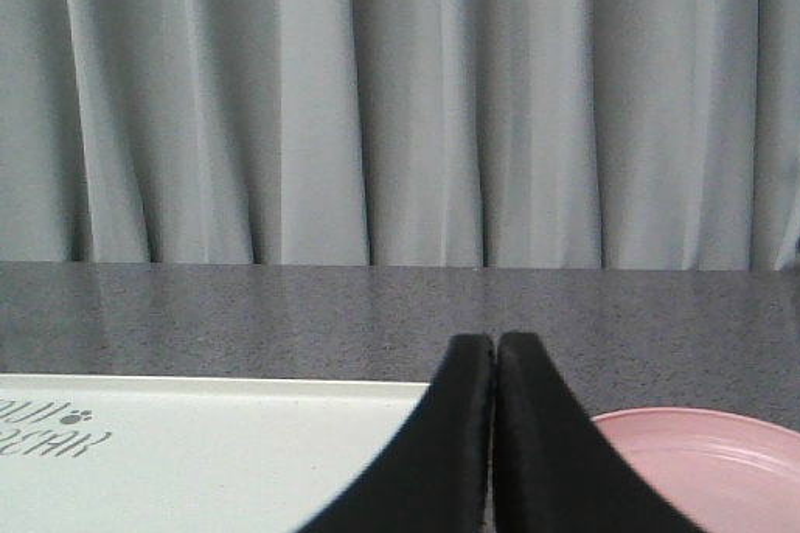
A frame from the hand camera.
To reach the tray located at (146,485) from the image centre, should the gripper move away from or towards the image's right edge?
away from

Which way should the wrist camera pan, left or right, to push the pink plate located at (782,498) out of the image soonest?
left

